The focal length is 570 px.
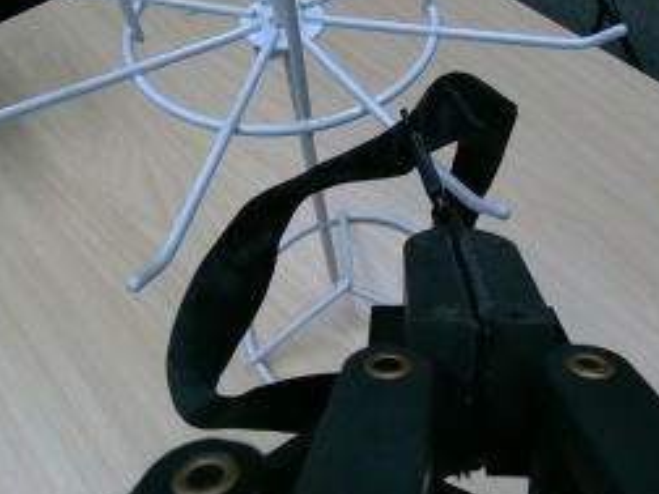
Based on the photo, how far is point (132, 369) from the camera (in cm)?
35.3

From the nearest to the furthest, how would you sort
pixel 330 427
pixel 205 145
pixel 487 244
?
pixel 330 427
pixel 487 244
pixel 205 145

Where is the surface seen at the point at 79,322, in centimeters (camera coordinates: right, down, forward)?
(-15.2, 4.7, 37.4)

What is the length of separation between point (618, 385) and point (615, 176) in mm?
367

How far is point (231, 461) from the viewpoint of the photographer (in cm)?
6.3

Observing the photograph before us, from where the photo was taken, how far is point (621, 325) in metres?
0.328

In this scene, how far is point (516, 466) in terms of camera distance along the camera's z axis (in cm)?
7.9

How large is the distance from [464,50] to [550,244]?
7.72 inches

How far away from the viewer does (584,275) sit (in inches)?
13.67

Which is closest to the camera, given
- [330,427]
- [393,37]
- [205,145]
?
[330,427]

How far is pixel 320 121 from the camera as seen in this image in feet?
0.530

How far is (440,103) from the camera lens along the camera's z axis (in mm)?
142

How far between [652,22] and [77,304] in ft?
4.955

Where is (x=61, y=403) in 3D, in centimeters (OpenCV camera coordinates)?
(-15.1, 9.0, 34.8)

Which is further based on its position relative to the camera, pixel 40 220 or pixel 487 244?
pixel 40 220

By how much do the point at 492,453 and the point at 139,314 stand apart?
0.324 metres

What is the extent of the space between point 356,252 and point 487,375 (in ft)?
0.978

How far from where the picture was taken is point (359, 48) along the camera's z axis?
0.478 m

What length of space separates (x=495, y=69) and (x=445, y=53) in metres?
0.044

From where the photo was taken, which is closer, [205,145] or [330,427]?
[330,427]

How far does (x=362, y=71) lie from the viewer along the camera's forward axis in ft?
1.519

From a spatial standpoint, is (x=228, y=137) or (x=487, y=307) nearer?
(x=487, y=307)

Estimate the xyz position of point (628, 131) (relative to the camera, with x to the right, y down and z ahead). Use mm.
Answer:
(226, -87, 402)
